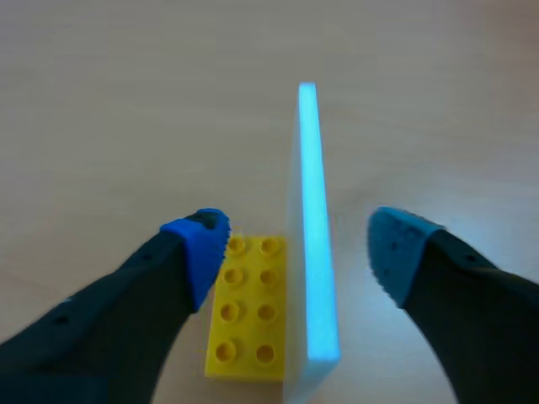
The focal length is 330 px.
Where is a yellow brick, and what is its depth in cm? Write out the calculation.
Position in the image: (246, 344)
Endpoints: (244, 379), (250, 236)
Span in the image = sqrt((250 - 244)^2 + (379 - 236)^2) = 143 px
Physical span ≈ 6.3 cm
Distance from the camera = focal length * physical span / span in the image = 330 * 6.3 / 143 = 14.5 cm
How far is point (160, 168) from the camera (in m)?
0.212
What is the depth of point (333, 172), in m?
0.217
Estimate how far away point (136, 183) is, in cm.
20.5
